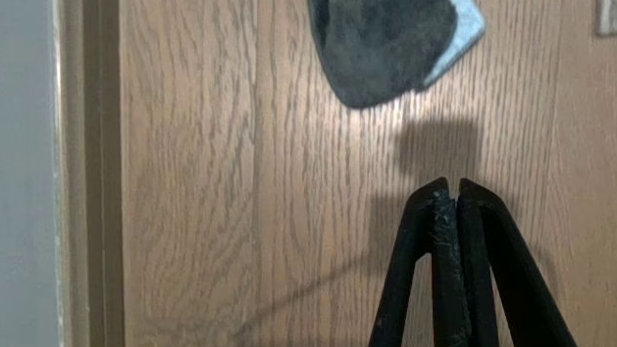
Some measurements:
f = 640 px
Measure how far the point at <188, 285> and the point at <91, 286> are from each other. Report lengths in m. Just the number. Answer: 0.083
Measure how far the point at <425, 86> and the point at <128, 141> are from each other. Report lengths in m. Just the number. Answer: 0.261
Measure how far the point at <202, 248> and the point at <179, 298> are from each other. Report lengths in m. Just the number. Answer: 0.052
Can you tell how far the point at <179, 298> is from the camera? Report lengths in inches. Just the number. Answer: 23.4
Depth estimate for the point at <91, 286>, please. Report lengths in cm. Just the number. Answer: 54.6
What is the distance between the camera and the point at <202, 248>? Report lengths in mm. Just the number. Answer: 588
